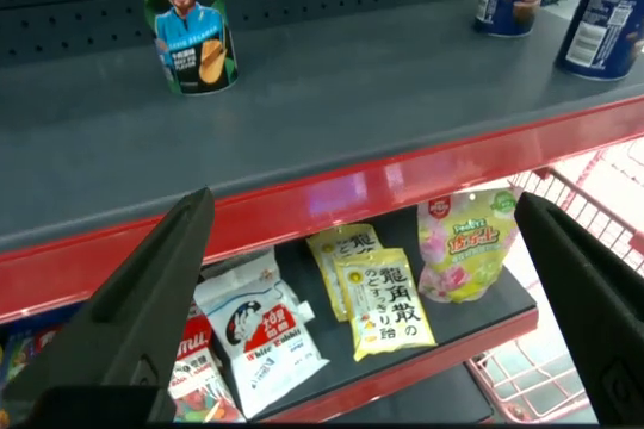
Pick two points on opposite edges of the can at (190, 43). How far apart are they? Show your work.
Physical size ≈ 6.3 cm
Endpoints: (158, 51), (230, 35)
Apparent size = √((230 - 158)² + (51 - 35)²) = 74 px
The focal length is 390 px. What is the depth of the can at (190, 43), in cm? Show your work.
Depth = focal length × physical size / apparent size = 390 × 6.3 / 74 = 33.2 cm
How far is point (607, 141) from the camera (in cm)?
34.8
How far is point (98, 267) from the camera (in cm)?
24.4
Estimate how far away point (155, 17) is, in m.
0.314
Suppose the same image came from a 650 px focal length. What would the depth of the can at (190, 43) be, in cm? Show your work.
Depth = focal length × physical size / apparent size = 650 × 6.3 / 74 = 55.3 cm
